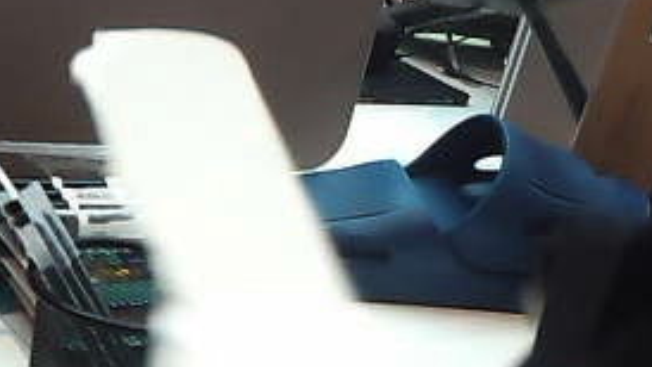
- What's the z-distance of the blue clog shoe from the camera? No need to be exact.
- The blue clog shoe has a depth from the camera of 73 cm.
